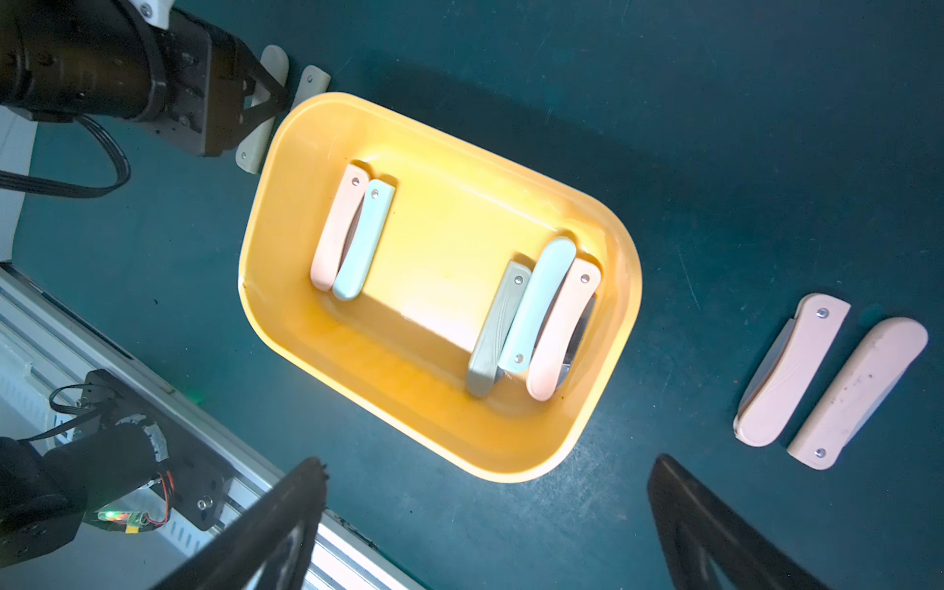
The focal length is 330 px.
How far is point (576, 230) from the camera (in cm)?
23.4
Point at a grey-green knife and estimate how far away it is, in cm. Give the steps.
Position in the image: (496, 332)
Opposite edges: (476, 395), (517, 262)
Span in pixels = √((517 − 476)² + (395 − 262)²) = 139 px
Actual span ≈ 9.9 cm
Depth = focal length × actual span ÷ span in pixels = 330 × 9.9 ÷ 139 = 23.5 cm
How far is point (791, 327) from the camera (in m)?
0.21
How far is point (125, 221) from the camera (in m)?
0.35
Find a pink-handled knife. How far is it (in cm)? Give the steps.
Position in the image: (337, 235)
Opposite edges: (317, 288), (358, 167)
Span in pixels = √((358 − 317)² + (288 − 167)²) = 128 px
Actual span ≈ 9.9 cm
Depth = focal length × actual span ÷ span in pixels = 330 × 9.9 ÷ 128 = 25.5 cm
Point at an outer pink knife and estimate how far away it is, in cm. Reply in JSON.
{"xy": [789, 374], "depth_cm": 20.7}
